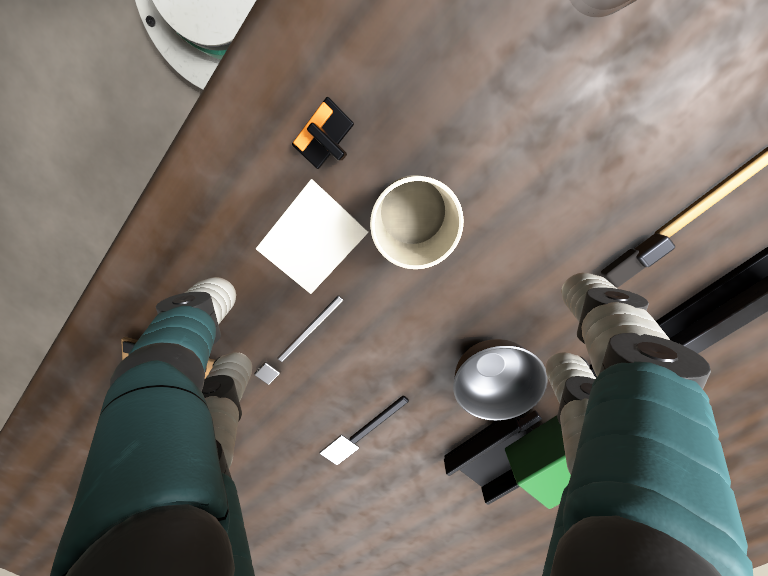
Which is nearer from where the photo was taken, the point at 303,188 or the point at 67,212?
the point at 303,188

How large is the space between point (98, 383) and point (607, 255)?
590 mm

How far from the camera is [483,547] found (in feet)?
1.561

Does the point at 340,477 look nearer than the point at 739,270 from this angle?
No

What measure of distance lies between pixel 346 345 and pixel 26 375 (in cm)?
194.8

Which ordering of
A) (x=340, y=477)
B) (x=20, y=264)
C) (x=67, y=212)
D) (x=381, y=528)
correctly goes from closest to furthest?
(x=340, y=477)
(x=381, y=528)
(x=67, y=212)
(x=20, y=264)

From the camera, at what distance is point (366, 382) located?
36.6 centimetres

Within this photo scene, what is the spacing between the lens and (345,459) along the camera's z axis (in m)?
0.416

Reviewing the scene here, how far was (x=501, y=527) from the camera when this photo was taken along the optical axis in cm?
45.6

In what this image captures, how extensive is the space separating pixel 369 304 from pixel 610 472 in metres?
0.287

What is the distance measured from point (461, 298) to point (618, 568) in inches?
11.50

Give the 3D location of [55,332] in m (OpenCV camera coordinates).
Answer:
(-1.398, 0.189, 1.324)

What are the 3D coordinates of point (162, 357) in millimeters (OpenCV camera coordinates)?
(-52, 16, 73)

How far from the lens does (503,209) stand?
285 millimetres

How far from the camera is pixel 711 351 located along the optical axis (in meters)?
0.332

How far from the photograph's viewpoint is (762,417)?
36.2 cm

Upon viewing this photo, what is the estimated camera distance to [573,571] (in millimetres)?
36

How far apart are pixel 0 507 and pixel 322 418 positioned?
56.1 centimetres

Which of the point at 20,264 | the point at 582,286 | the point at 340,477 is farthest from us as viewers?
the point at 20,264

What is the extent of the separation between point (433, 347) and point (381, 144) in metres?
0.212

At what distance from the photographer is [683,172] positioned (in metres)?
0.267

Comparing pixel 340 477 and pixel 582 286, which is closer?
pixel 582 286

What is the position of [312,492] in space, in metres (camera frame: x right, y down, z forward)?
(-0.102, 0.291, 0.444)
